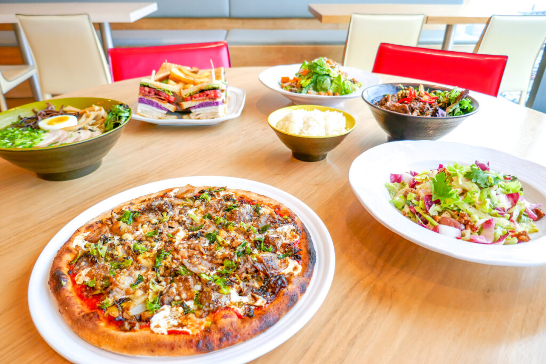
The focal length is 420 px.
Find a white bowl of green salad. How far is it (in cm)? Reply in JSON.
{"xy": [317, 82], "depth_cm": 93.9}
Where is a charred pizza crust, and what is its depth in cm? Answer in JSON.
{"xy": [176, 342], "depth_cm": 42.3}
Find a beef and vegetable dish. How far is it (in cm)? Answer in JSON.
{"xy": [427, 102], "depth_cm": 76.6}
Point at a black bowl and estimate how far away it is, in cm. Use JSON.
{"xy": [411, 122], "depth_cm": 69.8}
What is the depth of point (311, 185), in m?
0.68
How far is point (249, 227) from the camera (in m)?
0.55
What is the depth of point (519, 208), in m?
0.55
